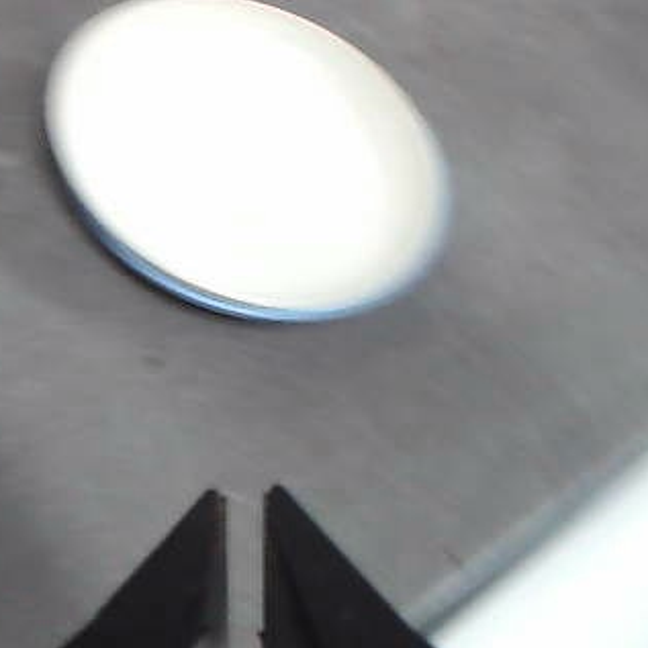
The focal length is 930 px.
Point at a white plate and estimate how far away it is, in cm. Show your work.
Position in the image: (242, 152)
Edges: (46, 93), (444, 226)
Size in pixels = sqrt((444 - 46)**2 + (226 - 93)**2) = 420 px
Physical size ~ 21.4 cm
Distance from the camera = focal length * physical size / size in pixels = 930 * 21.4 / 420 = 47.4 cm
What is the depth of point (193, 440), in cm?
41.1
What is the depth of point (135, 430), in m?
0.408
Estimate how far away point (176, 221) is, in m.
0.464
